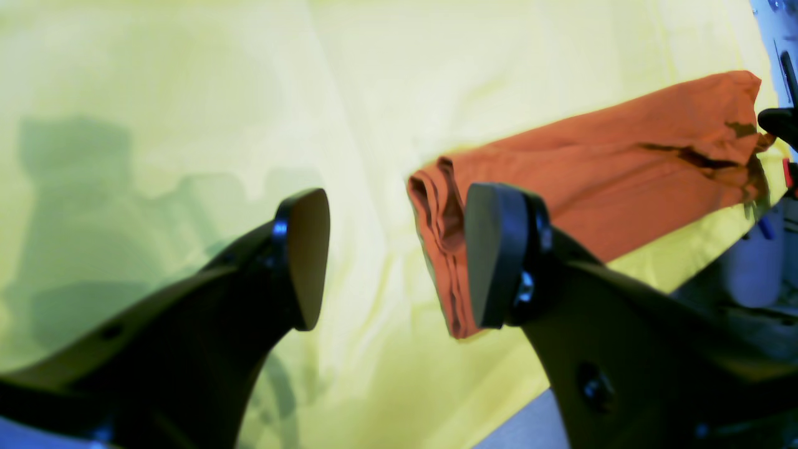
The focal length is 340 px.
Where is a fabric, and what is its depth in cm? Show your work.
Location: (638, 166)
Edge pixels: (577, 117), (620, 255)
Size in the image = sqrt((620 - 577)^2 + (255 - 117)^2) = 145 px
Physical size ≈ 15.9 cm
Depth = focal length * physical size / size in the image = 340 * 15.9 / 145 = 37.3 cm
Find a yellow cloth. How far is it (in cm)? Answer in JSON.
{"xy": [247, 100], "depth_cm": 21.7}
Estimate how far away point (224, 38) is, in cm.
21.3
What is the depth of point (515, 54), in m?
0.331
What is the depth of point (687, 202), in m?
0.434
